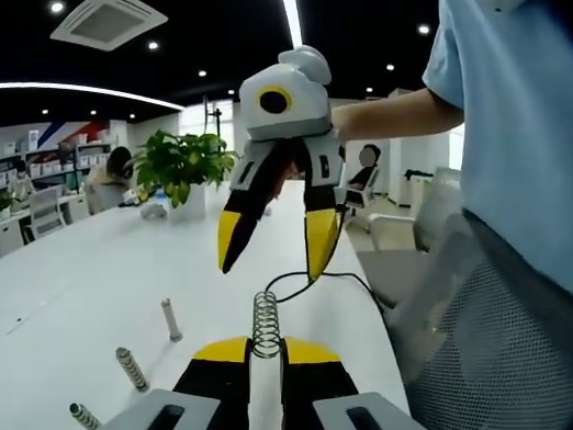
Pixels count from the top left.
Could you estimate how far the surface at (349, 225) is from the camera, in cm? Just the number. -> 326.9
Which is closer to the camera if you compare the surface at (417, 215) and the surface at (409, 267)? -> surface at (409, 267)
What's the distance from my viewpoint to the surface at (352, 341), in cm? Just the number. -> 24.1
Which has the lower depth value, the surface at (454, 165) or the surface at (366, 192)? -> surface at (366, 192)
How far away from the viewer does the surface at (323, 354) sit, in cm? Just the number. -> 8.0
